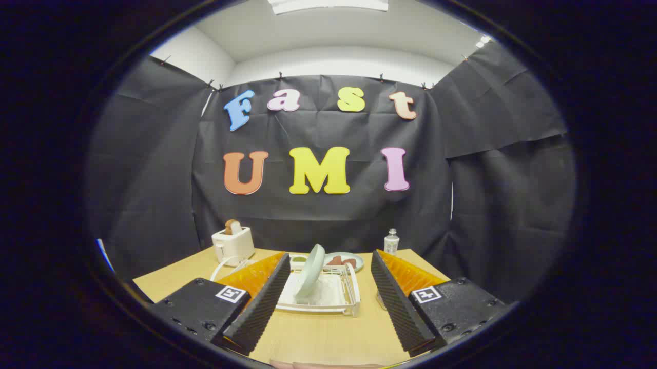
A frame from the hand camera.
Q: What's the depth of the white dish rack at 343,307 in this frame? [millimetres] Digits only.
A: 284
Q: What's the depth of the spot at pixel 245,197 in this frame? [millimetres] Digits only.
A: 879
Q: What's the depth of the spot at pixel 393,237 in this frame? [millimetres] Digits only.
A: 575
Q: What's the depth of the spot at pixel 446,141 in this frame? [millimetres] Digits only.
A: 902
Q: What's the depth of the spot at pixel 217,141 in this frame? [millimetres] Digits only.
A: 840
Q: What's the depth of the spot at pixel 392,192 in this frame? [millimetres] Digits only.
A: 933
